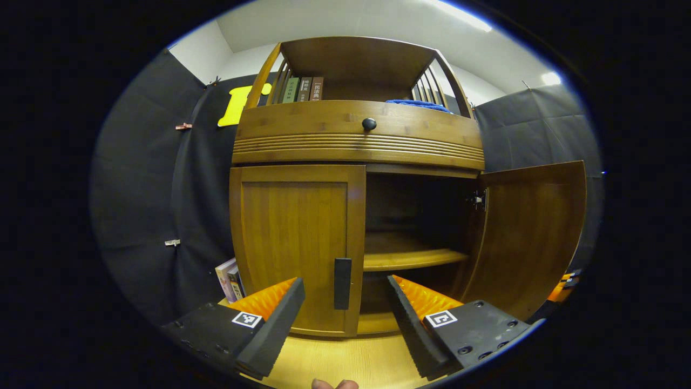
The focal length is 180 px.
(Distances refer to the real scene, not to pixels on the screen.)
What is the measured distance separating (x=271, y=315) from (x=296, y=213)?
0.838ft

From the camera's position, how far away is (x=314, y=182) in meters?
0.321

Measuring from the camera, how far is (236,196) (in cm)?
31.3

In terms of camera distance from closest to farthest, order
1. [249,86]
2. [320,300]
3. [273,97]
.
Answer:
[320,300], [273,97], [249,86]

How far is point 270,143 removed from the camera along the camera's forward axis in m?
0.313

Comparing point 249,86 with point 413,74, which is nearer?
point 413,74

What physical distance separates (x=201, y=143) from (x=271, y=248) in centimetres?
86.2

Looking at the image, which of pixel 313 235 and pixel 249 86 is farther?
pixel 249 86

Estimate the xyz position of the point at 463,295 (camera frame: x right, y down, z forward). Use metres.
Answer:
(0.309, 0.288, 0.296)

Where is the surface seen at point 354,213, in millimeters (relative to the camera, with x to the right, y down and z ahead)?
(19, 34, 322)

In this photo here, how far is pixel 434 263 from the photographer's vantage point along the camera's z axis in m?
0.332

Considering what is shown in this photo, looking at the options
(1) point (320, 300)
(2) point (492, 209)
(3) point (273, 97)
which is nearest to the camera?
(2) point (492, 209)

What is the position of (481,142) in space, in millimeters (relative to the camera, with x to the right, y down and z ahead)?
(334, -153, 301)

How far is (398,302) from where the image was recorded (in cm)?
10.1

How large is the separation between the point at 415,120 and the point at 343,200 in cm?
24.5

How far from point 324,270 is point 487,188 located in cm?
40.7

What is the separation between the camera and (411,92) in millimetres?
673

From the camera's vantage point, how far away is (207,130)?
673mm

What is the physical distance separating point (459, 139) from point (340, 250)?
14.81 inches

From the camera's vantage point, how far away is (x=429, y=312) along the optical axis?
7.4 cm

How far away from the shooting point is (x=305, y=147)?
0.315m

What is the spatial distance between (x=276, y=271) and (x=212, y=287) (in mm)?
914

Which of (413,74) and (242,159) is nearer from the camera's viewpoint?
(242,159)
